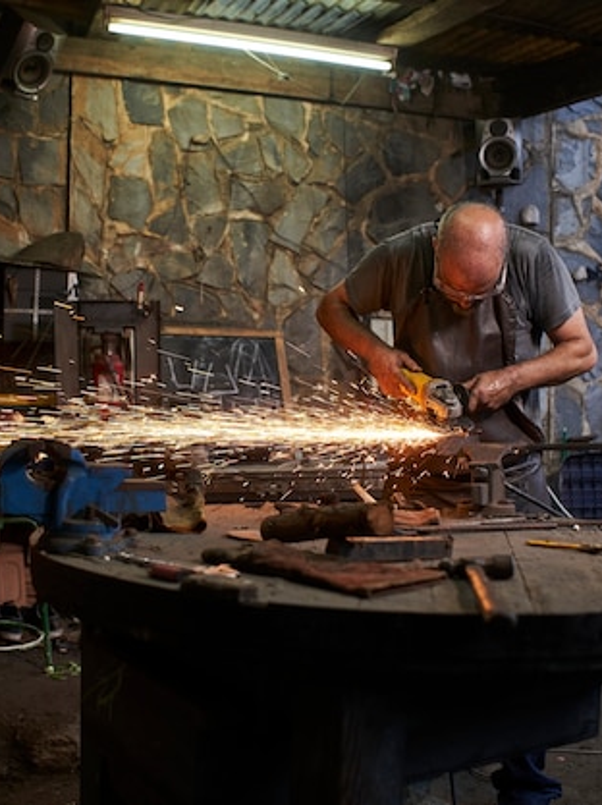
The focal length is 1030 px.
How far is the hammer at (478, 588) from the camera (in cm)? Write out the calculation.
Opposite edges: (438, 567), (513, 567)
Physical size across the line of sight ≈ 14.1 cm
Size in the image = 513 - 438 = 75 px
Depth = focal length · physical size / size in the image = 1030 · 14.1 / 75 = 193.6 cm
